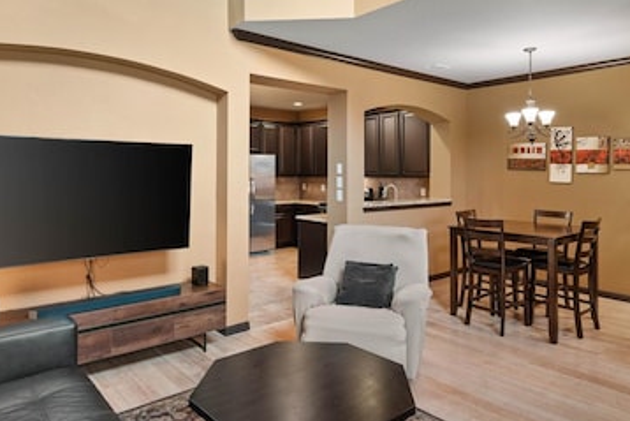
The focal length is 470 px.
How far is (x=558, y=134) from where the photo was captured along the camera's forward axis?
5.49 metres

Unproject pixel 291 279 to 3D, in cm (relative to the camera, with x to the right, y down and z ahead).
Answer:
(-31, 89, 629)

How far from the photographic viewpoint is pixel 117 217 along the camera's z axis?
11.0 ft

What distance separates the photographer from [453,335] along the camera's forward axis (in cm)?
409

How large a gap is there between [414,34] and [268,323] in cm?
293

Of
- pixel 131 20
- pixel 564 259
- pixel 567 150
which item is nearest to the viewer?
pixel 131 20

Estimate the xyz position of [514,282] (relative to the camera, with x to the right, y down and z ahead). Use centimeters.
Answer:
(187, 66, 440)

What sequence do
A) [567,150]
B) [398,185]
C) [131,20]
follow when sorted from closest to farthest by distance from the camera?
[131,20]
[567,150]
[398,185]

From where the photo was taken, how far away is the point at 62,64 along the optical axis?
331 cm

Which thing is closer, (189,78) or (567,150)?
(189,78)

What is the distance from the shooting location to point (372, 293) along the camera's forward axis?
3.41 m

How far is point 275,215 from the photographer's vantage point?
8538 millimetres

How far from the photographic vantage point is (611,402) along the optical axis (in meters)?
2.94

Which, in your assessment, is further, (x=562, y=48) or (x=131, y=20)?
(x=562, y=48)

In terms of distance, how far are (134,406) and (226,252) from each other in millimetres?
1446

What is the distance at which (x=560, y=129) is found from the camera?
5.46 meters

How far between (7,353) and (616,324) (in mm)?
4721

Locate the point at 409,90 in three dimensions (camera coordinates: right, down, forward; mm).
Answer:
(1153, -1477, 5591)

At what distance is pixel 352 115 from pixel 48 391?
12.2ft

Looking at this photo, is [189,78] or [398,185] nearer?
[189,78]

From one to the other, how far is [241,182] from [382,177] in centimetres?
382

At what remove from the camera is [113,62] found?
3.44 metres

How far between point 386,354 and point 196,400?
1.39m
